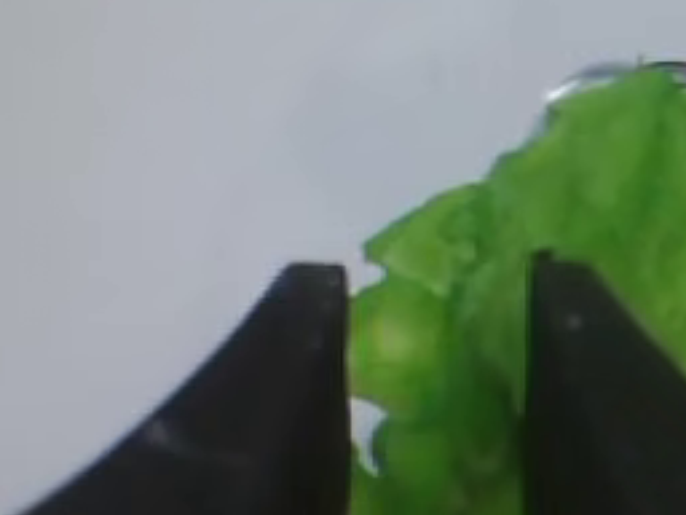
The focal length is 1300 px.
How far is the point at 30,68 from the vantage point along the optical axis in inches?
13.00

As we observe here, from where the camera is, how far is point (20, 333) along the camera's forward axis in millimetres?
294

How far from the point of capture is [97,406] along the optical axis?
278 mm

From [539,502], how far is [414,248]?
0.038 metres

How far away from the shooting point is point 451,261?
13.9cm

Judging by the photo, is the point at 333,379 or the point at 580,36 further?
the point at 580,36

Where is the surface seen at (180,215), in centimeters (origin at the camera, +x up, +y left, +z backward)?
(0.9, 3.5, -29.1)

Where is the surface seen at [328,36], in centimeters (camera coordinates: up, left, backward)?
(5.0, 0.4, -29.6)

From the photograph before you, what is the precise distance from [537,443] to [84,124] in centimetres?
22.4

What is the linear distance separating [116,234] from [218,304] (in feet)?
0.113

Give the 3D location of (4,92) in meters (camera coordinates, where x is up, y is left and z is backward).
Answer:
(0.041, 0.084, -0.330)

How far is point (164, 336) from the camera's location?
278 millimetres

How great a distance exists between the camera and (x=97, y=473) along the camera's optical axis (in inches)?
3.30

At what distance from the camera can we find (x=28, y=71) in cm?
33.0

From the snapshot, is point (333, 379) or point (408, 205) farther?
point (408, 205)

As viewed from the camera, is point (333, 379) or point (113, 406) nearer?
point (333, 379)

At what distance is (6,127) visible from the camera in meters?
0.324

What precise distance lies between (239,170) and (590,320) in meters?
0.192

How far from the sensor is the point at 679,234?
0.153 m

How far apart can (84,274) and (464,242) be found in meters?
0.170

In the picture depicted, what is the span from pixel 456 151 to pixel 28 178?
0.107 meters
